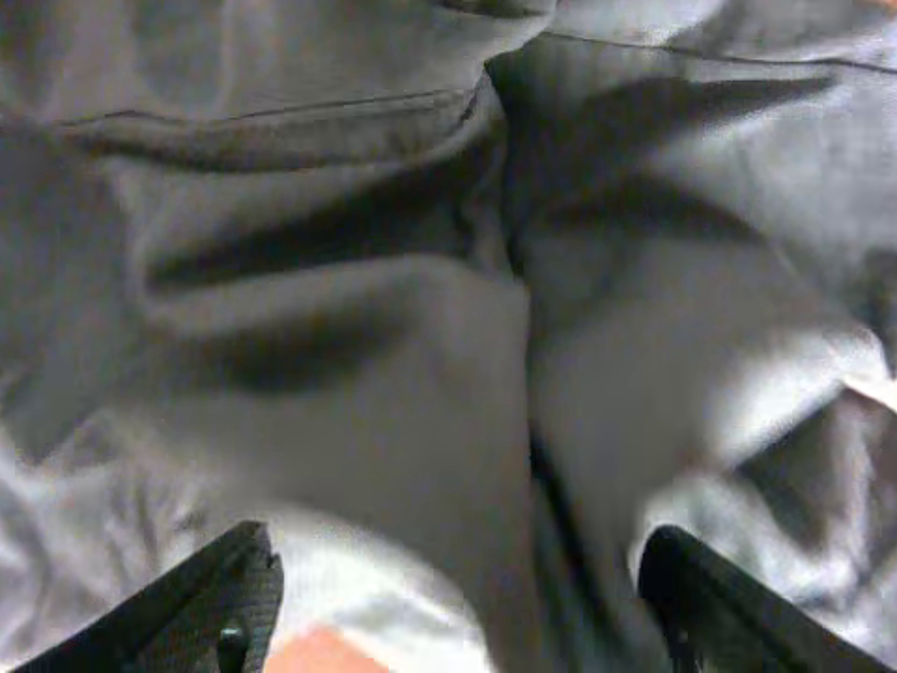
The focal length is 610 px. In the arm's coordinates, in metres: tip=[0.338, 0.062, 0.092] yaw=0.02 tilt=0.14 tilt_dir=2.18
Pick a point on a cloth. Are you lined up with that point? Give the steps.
Cloth: pixel (449, 270)
Where the gripper would land: (483, 350)
Gap right in the picture ≈ -0.009 m
Gap up in the picture ≈ 0.027 m
Picture right, in the arm's axes = (cos(yaw), sin(yaw)) = (cos(0.02), sin(0.02)) = (1.000, 0.020)
Picture up, in the arm's axes = (-sin(yaw), cos(yaw)) = (-0.020, 1.000)
Move = gap right · picture right + gap up · picture up = -0.009 · (1.000, 0.020) + 0.027 · (-0.020, 1.000) = (-0.010, 0.027) m
Goal = tip + move = (0.338, 0.062) + (-0.010, 0.027) = (0.328, 0.089) m
Length of the move = √((-0.010)² + 0.027²) = 0.029 m
Lined up (within 0.02 m)? 0.029 ≥ 0.02, so no
